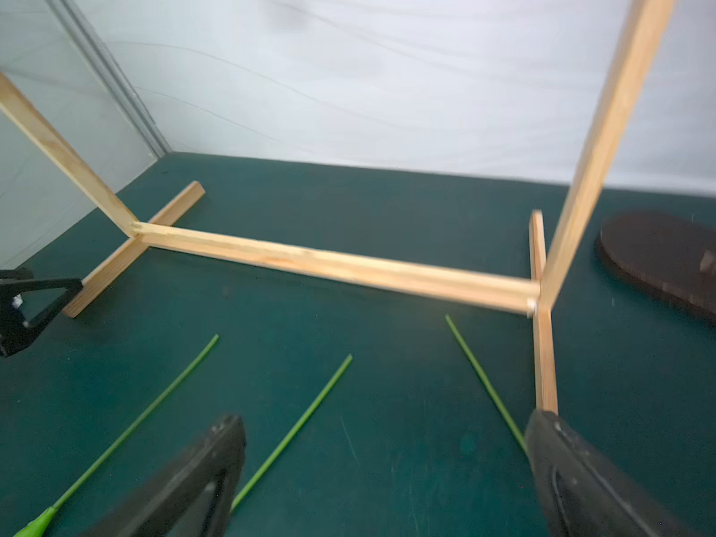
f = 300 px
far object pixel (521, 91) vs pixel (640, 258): pixel (521, 91)
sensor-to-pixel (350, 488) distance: 26 cm
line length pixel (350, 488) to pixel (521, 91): 50 cm
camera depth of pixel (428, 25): 41 cm
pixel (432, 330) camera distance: 33 cm
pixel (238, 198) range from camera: 58 cm
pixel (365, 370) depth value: 32 cm
